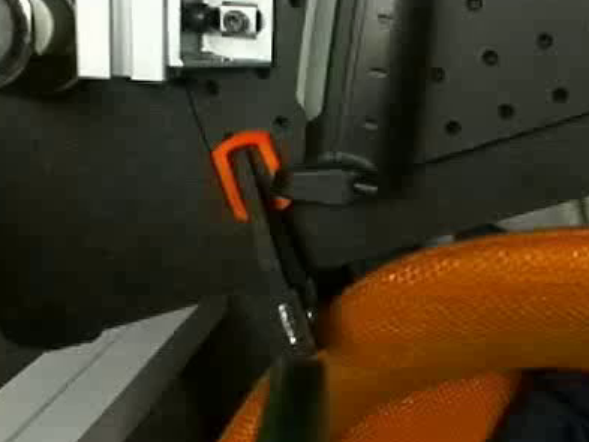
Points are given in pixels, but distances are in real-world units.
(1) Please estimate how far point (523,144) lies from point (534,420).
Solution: 36.3 cm.
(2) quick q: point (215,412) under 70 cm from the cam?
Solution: No.
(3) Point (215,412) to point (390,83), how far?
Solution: 98.4 cm.
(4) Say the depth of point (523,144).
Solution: 51.3 cm.
